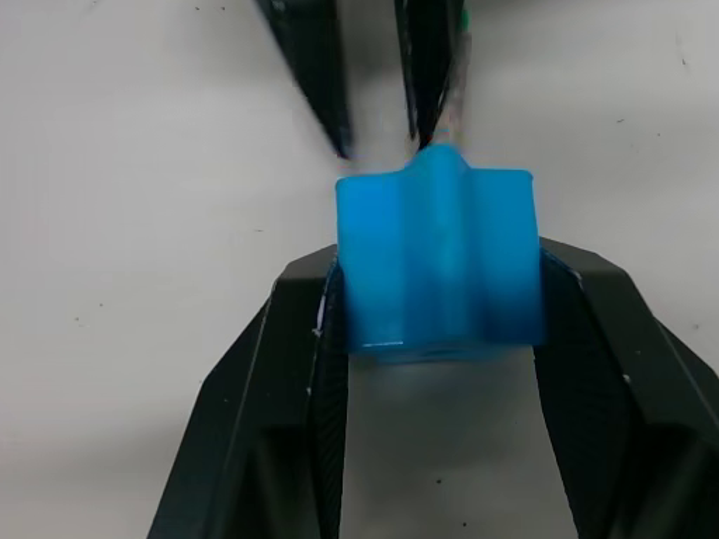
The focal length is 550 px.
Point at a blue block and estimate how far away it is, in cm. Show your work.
Pixel: (440, 253)
Edges: (338, 258), (537, 245)
Size in the image = sqrt((537 - 338)^2 + (258 - 245)^2) = 199 px
Actual size ≈ 3.0 cm
Depth = focal length * actual size / size in the image = 550 * 3.0 / 199 = 8.3 cm
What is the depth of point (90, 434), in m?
0.09
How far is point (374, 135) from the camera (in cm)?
11.3
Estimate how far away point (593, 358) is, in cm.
6.7
